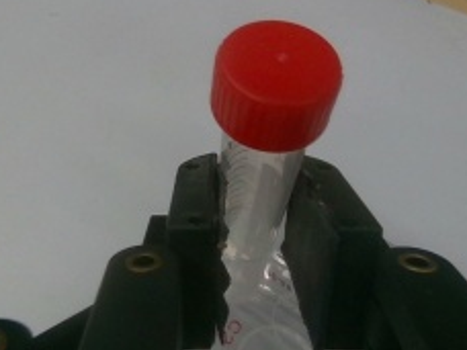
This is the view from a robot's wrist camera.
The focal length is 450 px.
The red cap at (275, 84) width? Give it in centimeters. Tell me briefly.
That'd be about 1.6 centimeters.
Say the depth of the red cap at (275, 84). Give it in centimeters. Tell me briefly.
About 5.7 centimeters from the camera.
